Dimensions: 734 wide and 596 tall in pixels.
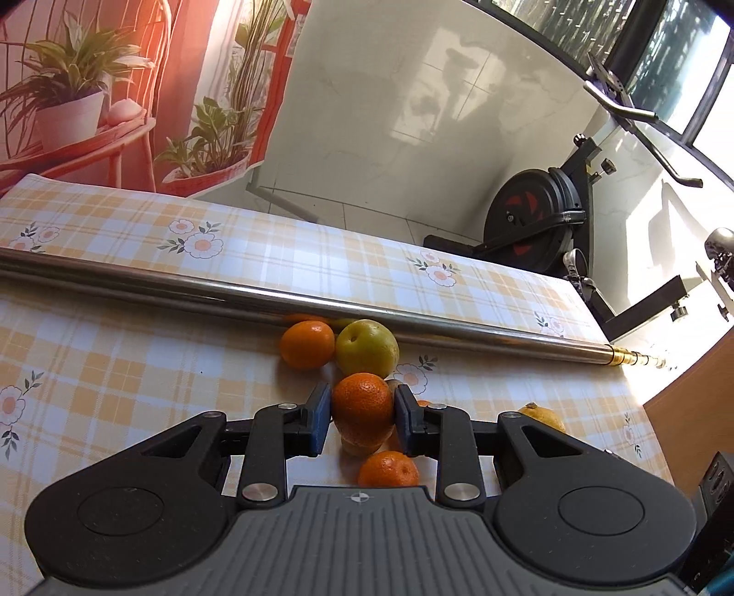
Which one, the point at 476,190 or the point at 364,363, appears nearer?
the point at 364,363

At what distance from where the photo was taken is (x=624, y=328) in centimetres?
71.5

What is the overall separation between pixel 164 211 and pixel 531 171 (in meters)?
1.26

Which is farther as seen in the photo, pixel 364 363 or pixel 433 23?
pixel 433 23

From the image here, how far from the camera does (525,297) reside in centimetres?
44.6

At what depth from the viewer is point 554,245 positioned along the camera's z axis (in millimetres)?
992

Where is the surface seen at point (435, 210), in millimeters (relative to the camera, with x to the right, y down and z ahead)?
(335, -453, 1480)

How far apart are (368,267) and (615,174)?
1278mm

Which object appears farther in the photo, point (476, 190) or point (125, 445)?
point (476, 190)

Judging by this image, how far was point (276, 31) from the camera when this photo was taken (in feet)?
2.20

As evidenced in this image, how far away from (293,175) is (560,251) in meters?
1.02

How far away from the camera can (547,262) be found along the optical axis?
3.359ft

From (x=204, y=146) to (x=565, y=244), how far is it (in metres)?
1.12

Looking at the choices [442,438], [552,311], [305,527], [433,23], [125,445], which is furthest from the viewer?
[433,23]

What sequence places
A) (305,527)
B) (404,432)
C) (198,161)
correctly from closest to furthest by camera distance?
(305,527), (404,432), (198,161)

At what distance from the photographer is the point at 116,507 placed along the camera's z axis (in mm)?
46

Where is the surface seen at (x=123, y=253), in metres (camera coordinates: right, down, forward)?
(-0.220, -0.052, 0.259)

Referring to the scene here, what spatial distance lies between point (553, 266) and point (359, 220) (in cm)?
76.6

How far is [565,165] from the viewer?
97.6 centimetres

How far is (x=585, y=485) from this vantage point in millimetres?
54

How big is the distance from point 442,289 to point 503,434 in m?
0.31

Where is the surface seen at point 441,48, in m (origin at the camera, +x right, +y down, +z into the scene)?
(0.285, -0.937, 0.940)

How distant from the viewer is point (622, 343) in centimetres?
73.2
